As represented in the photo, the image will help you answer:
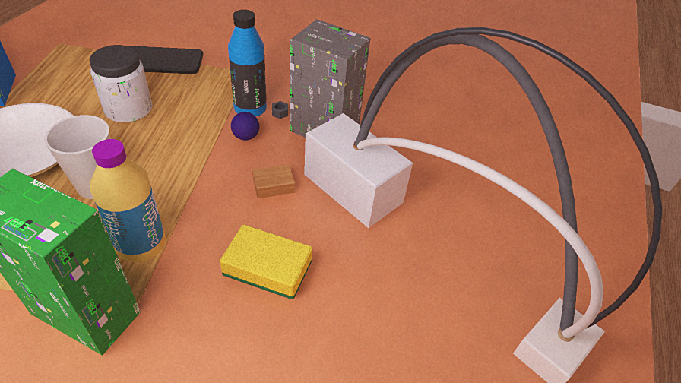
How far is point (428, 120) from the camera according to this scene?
2.744ft

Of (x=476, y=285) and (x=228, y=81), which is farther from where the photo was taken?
(x=228, y=81)

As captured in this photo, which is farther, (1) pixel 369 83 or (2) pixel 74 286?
(1) pixel 369 83

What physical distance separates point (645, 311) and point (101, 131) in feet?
2.338

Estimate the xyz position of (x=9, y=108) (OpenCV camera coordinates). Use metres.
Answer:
(-0.478, -0.120, 0.733)

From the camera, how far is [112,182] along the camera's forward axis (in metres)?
0.521

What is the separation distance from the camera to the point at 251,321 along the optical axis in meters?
0.566

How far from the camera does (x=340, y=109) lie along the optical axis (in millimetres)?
709

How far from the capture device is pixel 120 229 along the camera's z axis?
22.04 inches

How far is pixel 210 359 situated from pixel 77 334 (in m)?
0.136

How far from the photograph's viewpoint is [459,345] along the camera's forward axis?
565 mm

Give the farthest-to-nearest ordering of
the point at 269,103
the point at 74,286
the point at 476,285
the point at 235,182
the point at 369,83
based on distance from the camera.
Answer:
1. the point at 369,83
2. the point at 269,103
3. the point at 235,182
4. the point at 476,285
5. the point at 74,286

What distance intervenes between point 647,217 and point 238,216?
181.2 centimetres

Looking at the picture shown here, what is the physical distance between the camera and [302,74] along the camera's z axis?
0.704 meters

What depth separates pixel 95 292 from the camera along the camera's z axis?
47.5 centimetres

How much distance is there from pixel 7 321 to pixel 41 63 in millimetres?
501

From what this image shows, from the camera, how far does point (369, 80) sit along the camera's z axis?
0.901 m

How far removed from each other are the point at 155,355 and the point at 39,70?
0.580 meters

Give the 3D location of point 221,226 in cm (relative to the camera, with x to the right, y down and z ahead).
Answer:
(-15.3, 4.6, 65.4)

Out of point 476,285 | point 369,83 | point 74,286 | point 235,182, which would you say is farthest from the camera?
point 369,83

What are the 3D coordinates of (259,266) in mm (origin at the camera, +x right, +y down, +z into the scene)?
(-93, 86, 580)

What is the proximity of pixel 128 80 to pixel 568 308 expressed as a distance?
64.0 centimetres
